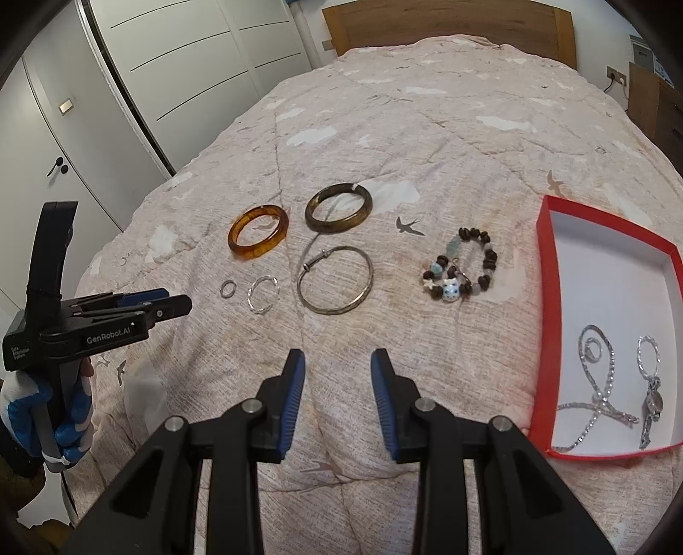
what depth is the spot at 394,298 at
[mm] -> 199 mm
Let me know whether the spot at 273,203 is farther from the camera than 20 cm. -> yes
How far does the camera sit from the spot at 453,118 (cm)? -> 36.8 cm
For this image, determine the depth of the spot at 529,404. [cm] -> 12.3 cm
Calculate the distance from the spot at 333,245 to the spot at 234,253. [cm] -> 12.0 cm
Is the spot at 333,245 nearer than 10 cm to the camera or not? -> no
